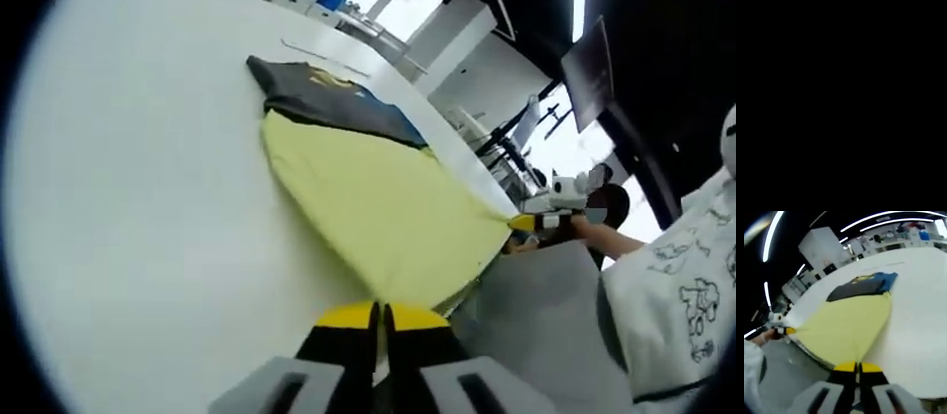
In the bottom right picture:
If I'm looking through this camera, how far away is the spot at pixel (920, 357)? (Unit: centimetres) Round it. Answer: 9 cm
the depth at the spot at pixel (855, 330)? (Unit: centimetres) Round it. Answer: 21 cm
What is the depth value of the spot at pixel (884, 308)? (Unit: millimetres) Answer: 213 mm
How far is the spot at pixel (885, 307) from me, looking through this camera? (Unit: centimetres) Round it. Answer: 22 cm
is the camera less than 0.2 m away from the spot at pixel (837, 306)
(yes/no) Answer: no
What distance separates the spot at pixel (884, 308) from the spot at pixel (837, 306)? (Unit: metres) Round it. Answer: 0.20 m
